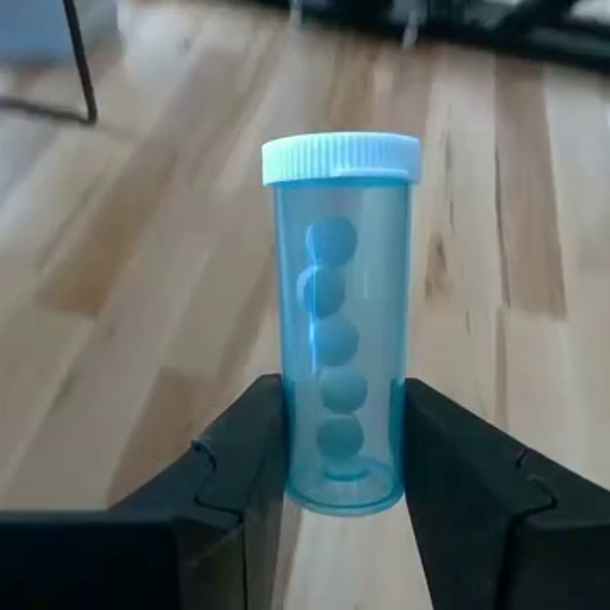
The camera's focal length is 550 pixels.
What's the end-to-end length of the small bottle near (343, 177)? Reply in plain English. In the real world, the longest dimension of the small bottle near (343, 177) is about 0.063 metres.
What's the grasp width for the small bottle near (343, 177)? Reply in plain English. The physical width of the small bottle near (343, 177) comes out to 0.022 metres.
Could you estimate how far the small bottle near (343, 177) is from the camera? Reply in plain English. The z-distance from the camera to the small bottle near (343, 177) is 0.086 metres.
